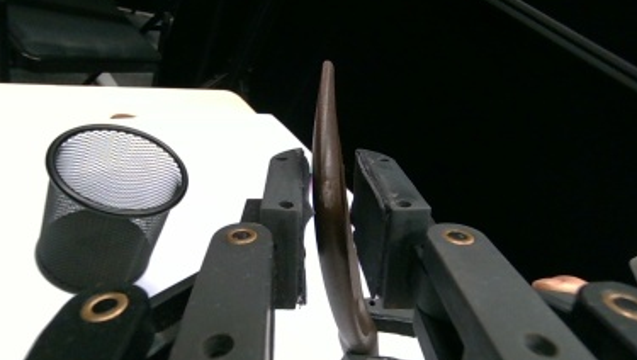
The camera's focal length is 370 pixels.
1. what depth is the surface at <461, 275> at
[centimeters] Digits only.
6.4
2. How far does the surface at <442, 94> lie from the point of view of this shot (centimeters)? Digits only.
113.3
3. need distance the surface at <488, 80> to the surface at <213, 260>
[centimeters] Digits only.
114.3
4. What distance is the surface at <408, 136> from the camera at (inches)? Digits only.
48.1
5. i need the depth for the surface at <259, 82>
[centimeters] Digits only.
152.1
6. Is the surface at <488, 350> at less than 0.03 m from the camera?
Nope
